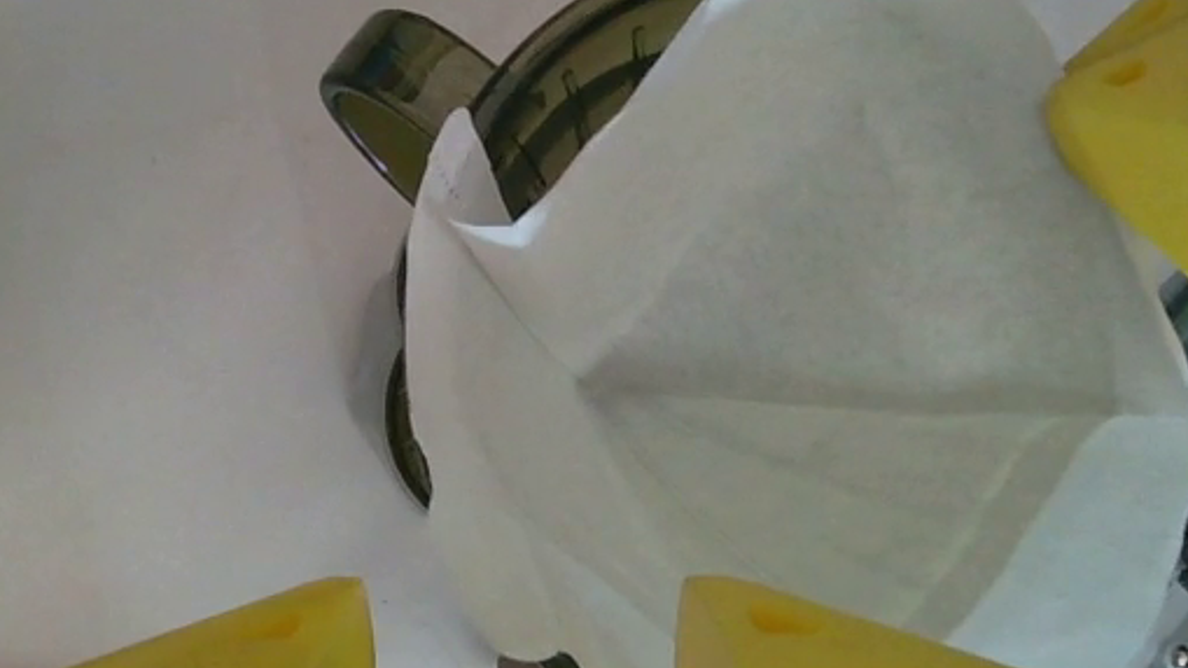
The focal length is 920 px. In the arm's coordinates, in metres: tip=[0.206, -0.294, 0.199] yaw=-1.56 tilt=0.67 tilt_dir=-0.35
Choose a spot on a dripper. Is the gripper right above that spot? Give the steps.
Dripper: pixel (388, 99)
Where the gripper would land: (357, 510)
Offset right in the picture ≈ -0.012 m, after correcting for the viewing angle (in raw pixels, the point is right of the landing spot)
Offset up in the picture ≈ 0.062 m
Picture right, in the arm's axes = (cos(yaw), sin(yaw)) = (cos(-1.56), sin(-1.56)) = (0.011, -1.000)
Picture up, in the arm's axes = (-sin(yaw), cos(yaw)) = (1.000, 0.011)
Move = offset right × picture right + offset up × picture up = -0.012 × (0.011, -1.000) + 0.062 × (1.000, 0.011) = (0.062, 0.013) m
Target = tip + move = (0.206, -0.294) + (0.062, 0.013) = (0.268, -0.281) m
Distance to move = √(0.062² + 0.013²) = 0.063 m
Lined up (within 0.02 m)? 0.063 ≥ 0.02, so no
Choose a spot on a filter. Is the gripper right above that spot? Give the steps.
Filter: pixel (813, 260)
Where the gripper would land: (357, 510)
Offset right in the picture ≈ 0.048 m
Offset up in the picture ≈ 0.043 m
Picture right, in the arm's axes = (cos(yaw), sin(yaw)) = (cos(-1.56), sin(-1.56)) = (0.011, -1.000)
Picture up, in the arm's axes = (-sin(yaw), cos(yaw)) = (1.000, 0.011)
Move = offset right × picture right + offset up × picture up = 0.048 × (0.011, -1.000) + 0.043 × (1.000, 0.011) = (0.044, -0.048) m
Target = tip + move = (0.206, -0.294) + (0.044, -0.048) = (0.250, -0.342) m
Distance to move = √(0.044² + (-0.048)²) = 0.065 m
Lined up (within 0.02 m)? 0.065 ≥ 0.02, so no
